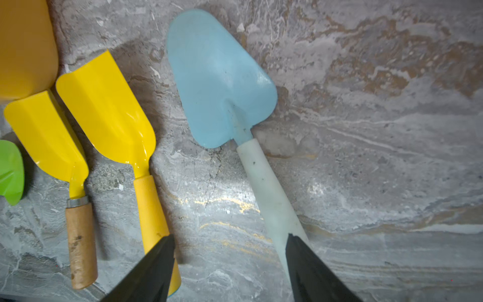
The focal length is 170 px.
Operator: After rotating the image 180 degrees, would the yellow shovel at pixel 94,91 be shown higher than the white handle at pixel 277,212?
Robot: No.
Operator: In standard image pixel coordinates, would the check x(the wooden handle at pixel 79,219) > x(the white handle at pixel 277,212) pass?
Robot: No.
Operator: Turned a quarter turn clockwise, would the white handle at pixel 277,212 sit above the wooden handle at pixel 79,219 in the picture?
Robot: No.
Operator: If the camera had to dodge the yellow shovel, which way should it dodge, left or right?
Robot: Right.
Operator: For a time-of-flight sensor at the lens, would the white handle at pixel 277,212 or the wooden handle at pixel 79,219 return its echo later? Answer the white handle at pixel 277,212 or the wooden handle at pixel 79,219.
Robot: The wooden handle.
